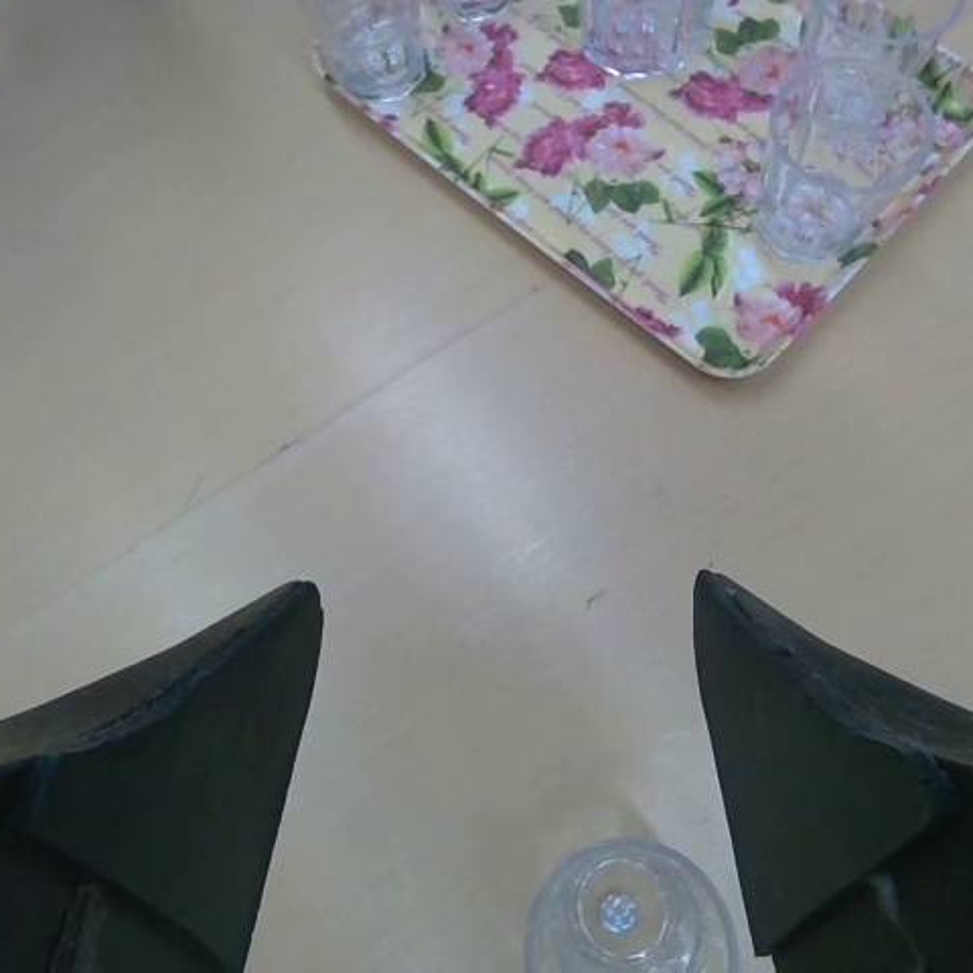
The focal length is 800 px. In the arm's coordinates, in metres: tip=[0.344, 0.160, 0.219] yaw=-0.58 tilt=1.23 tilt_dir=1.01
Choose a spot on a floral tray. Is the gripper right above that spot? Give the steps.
Floral tray: pixel (631, 181)
Going straight down, the gripper lands at: (545, 701)
Gap right in the image ~ 0.046 m
Gap up in the image ~ 0.247 m
Image right, in the arm's axes = (cos(yaw), sin(yaw)) = (cos(-0.58), sin(-0.58)) = (0.836, -0.548)
Image up, in the arm's axes = (-sin(yaw), cos(yaw)) = (0.548, 0.836)
Move = gap right * image right + gap up * image up = 0.046 * (0.836, -0.548) + 0.247 * (0.548, 0.836) = (0.174, 0.181) m
New position = tip + move = (0.344, 0.160) + (0.174, 0.181) = (0.518, 0.341) m
Length of the move = sqrt(0.174**2 + 0.181**2) = 0.251 m
Lined up (within 0.02 m)? 0.251 >= 0.02, so no
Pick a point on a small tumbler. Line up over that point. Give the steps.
Small tumbler: pixel (838, 167)
Going straight down, the gripper lands at: (545, 701)
Gap right in the image ~ 0.145 m
Gap up in the image ~ 0.246 m
Image right, in the arm's axes = (cos(yaw), sin(yaw)) = (cos(-0.58), sin(-0.58)) = (0.836, -0.548)
Image up, in the arm's axes = (-sin(yaw), cos(yaw)) = (0.548, 0.836)
Move = gap right * image right + gap up * image up = 0.145 * (0.836, -0.548) + 0.246 * (0.548, 0.836) = (0.256, 0.126) m
New position = tip + move = (0.344, 0.160) + (0.256, 0.126) = (0.600, 0.286) m
Length of the move = sqrt(0.256**2 + 0.126**2) = 0.285 m
Already lined up (within 0.02 m)? 0.285 >= 0.02, so no
